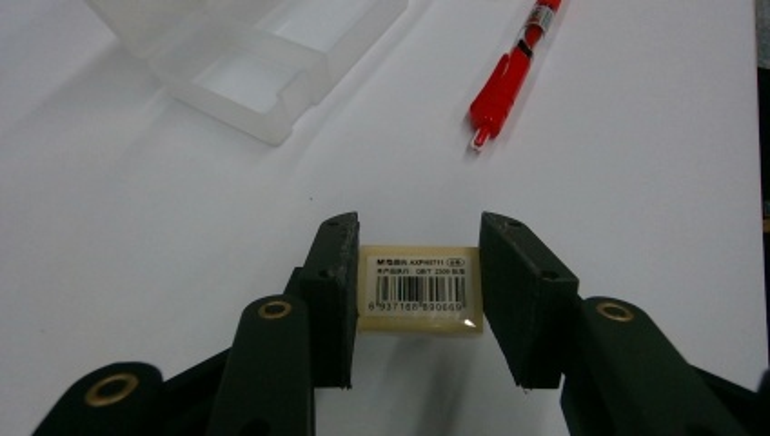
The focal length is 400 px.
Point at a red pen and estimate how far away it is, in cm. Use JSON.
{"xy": [491, 106], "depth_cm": 16.5}
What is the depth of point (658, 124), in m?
0.17
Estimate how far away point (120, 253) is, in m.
0.15
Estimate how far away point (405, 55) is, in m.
0.20
